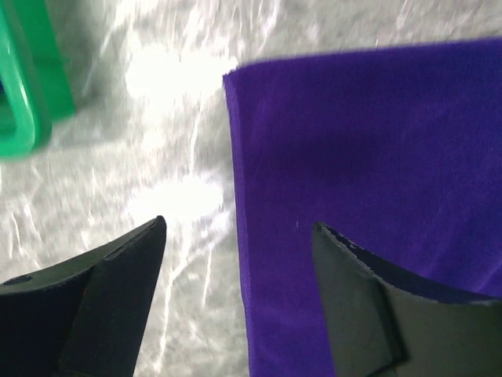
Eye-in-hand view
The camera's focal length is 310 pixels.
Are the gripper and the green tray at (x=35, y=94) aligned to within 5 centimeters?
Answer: no
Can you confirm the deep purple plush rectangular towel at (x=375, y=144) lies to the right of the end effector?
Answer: yes
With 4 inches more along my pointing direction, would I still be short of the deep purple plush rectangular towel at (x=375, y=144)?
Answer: no
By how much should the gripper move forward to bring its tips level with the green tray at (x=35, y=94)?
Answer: 0.049 meters
